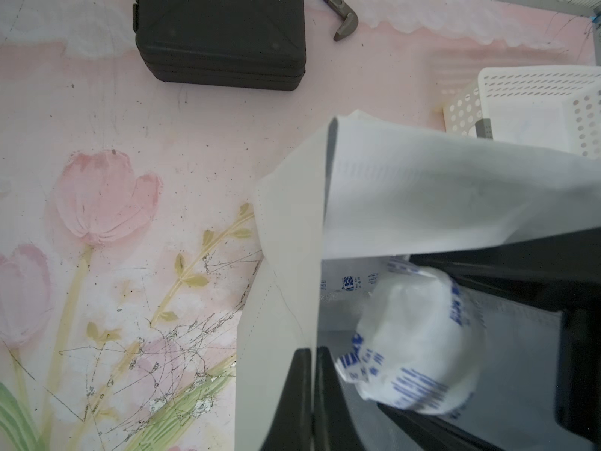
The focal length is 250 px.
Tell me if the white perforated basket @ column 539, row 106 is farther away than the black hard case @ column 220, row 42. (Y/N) Y
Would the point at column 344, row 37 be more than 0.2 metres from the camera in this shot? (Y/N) Y
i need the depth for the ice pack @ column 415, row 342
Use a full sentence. From the lens, the ice pack @ column 415, row 342 is about 0.107 metres away.
